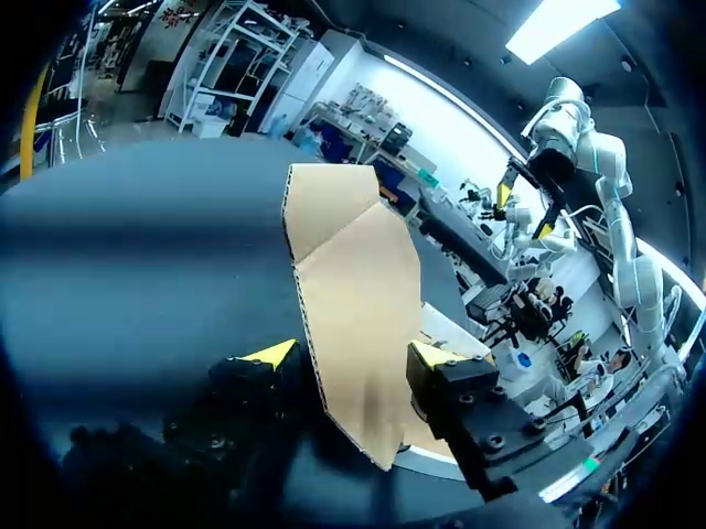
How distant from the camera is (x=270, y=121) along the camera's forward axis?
330.0 centimetres

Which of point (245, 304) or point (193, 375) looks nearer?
point (193, 375)

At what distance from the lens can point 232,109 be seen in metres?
2.37

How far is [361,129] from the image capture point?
4172mm

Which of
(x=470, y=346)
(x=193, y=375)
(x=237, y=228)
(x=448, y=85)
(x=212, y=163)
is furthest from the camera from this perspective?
(x=448, y=85)

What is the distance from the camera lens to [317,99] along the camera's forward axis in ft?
12.69

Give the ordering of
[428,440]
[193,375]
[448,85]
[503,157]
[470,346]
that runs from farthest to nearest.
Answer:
1. [503,157]
2. [448,85]
3. [470,346]
4. [428,440]
5. [193,375]

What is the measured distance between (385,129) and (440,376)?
5.10 m

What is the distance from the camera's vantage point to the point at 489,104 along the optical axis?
3276 mm

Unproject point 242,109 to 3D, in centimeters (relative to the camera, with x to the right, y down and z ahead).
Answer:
(-164.6, -217.7, 259.6)

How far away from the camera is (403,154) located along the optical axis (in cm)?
439.0

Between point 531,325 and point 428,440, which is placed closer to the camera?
point 428,440

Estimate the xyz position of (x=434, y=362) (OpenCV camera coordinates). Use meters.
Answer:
(0.033, 0.044, 0.087)

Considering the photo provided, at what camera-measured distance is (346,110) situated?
4222 millimetres

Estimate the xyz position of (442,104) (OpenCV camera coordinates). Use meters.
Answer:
(1.817, -3.201, 3.797)

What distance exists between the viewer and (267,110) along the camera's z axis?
3110 millimetres

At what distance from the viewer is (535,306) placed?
1.61 metres

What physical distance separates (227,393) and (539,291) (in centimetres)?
536.6

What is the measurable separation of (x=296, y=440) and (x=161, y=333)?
0.12 m

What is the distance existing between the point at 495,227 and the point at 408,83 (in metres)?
3.49

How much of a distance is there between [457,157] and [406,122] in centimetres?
126.6

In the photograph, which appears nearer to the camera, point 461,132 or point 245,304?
point 245,304

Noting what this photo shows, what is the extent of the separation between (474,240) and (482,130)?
3.87 metres
